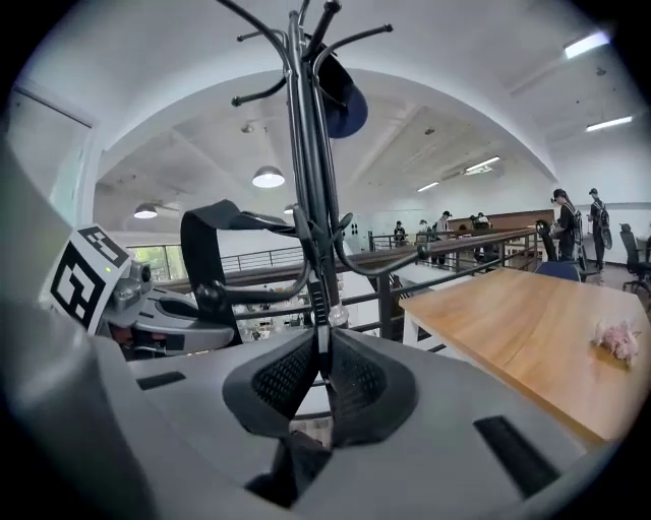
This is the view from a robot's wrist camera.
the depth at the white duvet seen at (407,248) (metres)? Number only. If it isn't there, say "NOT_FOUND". NOT_FOUND
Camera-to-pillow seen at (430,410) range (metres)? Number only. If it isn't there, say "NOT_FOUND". NOT_FOUND
